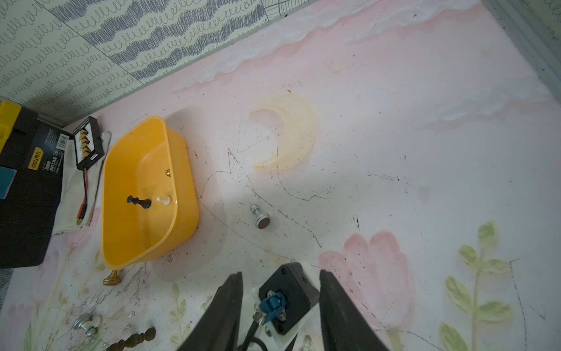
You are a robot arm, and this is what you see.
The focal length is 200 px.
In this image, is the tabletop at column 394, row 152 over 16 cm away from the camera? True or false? true
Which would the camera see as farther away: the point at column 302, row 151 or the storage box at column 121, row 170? the storage box at column 121, row 170
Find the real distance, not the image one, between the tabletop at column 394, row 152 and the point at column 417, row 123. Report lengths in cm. 4.9 cm
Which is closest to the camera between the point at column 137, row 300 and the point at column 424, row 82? the point at column 424, row 82
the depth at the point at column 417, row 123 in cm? 27.4 cm
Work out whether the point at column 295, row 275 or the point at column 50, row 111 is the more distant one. the point at column 50, row 111
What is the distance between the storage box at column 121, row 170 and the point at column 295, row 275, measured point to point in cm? 44.8 cm
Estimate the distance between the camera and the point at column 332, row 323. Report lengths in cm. 7.5 cm
